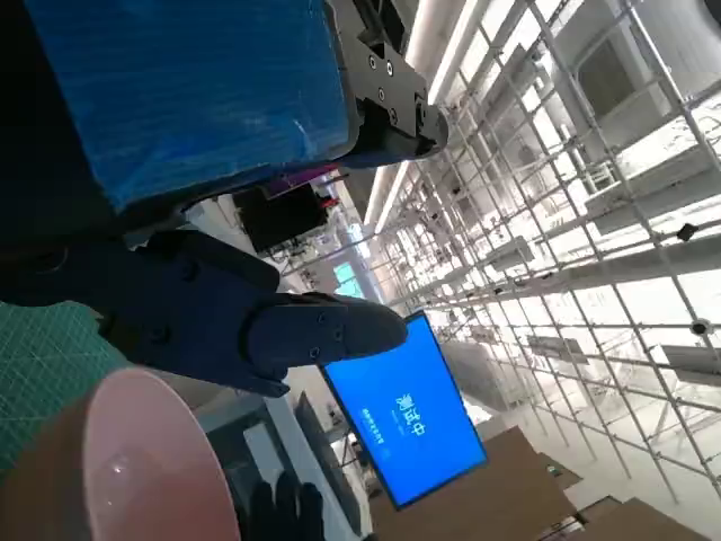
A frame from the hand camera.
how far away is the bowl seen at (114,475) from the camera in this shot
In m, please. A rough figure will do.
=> ~0.32 metres
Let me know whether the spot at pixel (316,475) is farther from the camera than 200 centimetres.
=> no
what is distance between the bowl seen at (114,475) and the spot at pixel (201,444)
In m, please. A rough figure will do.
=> ~0.06 metres
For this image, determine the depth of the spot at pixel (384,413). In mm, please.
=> ~1263 millimetres
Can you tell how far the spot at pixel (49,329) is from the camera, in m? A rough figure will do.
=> ~0.40 metres
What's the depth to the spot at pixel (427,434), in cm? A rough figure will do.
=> ~128 centimetres
